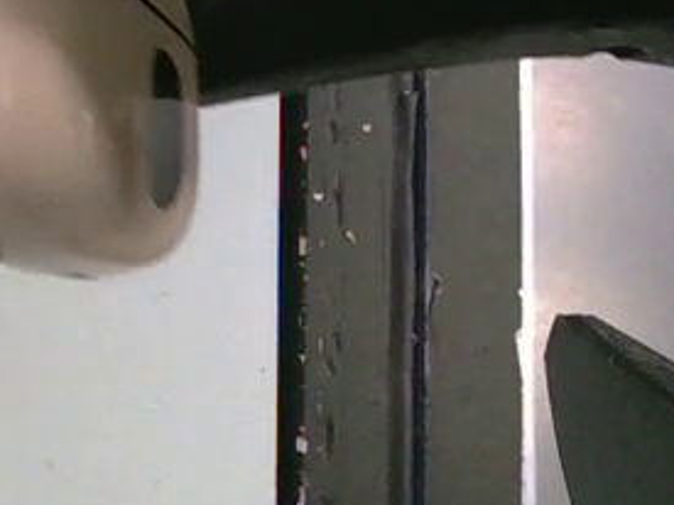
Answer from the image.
[INFO] the spot at pixel (425, 246) distance to camera: 45cm
[INFO] the spot at pixel (542, 74) to the spot at pixel (425, 246) straight line: 11cm
[INFO] the spot at pixel (182, 160) camera distance: 13cm
[INFO] direct distance the spot at pixel (513, 388)–the spot at pixel (182, 160): 37cm
